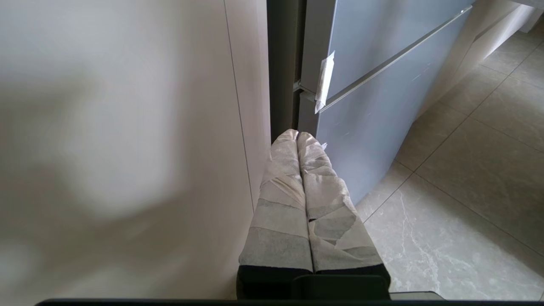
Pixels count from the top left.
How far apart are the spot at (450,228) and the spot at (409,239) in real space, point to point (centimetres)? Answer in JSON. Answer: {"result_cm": 18.8}
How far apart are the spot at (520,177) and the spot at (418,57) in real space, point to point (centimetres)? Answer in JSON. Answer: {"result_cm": 110.6}
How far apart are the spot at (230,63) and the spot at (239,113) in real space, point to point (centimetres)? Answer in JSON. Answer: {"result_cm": 9.4}
